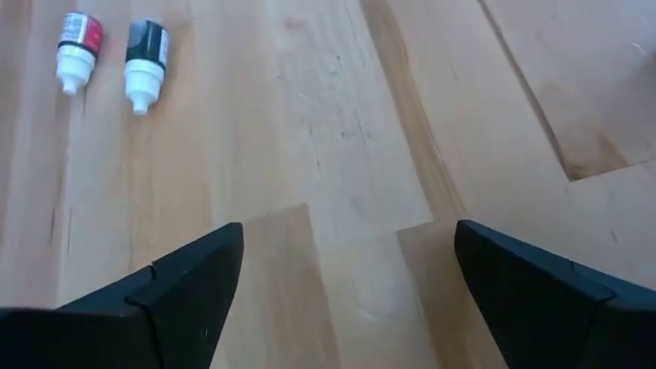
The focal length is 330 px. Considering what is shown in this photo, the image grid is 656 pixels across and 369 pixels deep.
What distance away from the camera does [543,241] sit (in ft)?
0.339

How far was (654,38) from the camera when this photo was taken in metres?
0.108

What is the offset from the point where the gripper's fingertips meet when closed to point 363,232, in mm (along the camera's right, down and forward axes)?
(3, -1, 13)

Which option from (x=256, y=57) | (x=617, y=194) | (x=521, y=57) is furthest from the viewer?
(x=256, y=57)

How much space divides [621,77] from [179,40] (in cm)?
19.7

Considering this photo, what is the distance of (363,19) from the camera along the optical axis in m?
0.147

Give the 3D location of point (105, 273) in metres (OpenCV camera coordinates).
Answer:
(-0.103, 0.042, 0.155)

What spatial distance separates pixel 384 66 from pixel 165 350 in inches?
4.81

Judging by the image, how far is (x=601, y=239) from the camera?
9.8 cm

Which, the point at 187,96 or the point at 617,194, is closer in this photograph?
the point at 617,194

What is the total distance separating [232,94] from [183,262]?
0.341 feet

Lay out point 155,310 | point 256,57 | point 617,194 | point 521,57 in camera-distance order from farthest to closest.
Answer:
point 256,57 > point 521,57 > point 617,194 > point 155,310

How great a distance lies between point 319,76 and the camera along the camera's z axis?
14.6 cm

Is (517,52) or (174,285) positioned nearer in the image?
(174,285)

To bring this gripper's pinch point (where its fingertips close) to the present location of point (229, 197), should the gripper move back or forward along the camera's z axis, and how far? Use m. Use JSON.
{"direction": "forward", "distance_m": 0.035}

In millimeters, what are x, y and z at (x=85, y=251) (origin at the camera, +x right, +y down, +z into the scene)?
(-118, 34, 162)

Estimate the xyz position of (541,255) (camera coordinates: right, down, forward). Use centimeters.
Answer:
(5.2, 1.7, 7.9)

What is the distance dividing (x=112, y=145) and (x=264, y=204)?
0.101 meters

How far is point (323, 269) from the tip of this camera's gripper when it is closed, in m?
0.022

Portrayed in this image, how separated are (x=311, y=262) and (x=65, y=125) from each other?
0.175m

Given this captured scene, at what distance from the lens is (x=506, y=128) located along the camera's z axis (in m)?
0.116

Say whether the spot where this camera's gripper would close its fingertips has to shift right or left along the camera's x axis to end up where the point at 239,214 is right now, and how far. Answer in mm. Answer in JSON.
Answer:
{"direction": "left", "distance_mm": 47}

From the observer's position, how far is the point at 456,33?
131mm

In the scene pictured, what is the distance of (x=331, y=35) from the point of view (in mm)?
150

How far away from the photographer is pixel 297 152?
5.49 inches

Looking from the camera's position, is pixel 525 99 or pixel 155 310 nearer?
pixel 155 310

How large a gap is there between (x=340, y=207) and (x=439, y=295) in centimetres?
4.6
